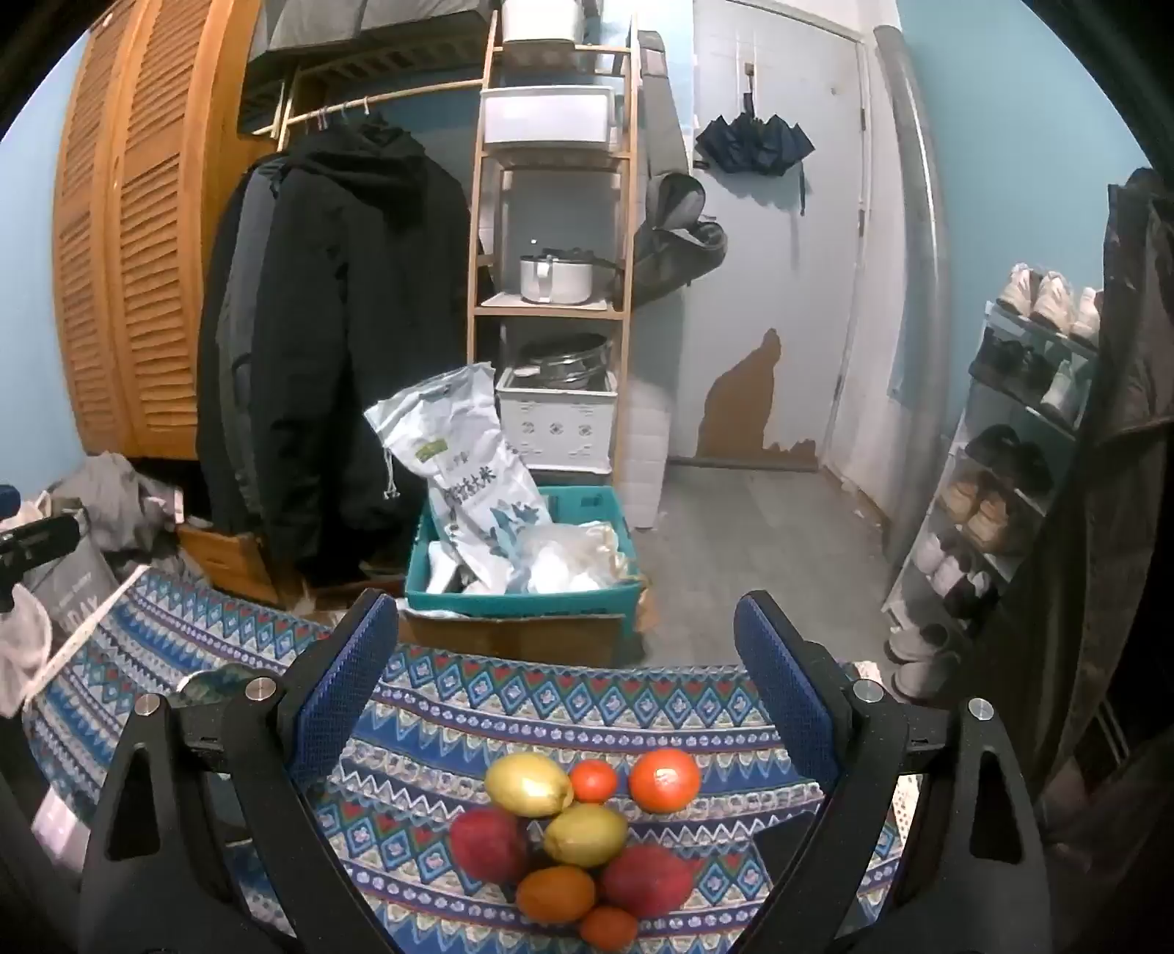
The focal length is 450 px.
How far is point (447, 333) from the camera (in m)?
0.784
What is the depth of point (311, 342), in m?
0.587
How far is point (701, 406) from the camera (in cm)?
166.6
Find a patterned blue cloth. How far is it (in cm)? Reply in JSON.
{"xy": [438, 717], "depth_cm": 41.2}
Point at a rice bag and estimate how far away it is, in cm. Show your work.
Position in the image: (442, 428)
Edges: (422, 382), (517, 537)
Size in pixels = sqrt((517 - 422)^2 + (537 - 382)^2) = 182 px
True size: about 27.9 cm
Depth = focal length * true size / size in pixels = 450 * 27.9 / 182 = 69.0 cm
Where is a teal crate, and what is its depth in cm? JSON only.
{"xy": [572, 505], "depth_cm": 84.7}
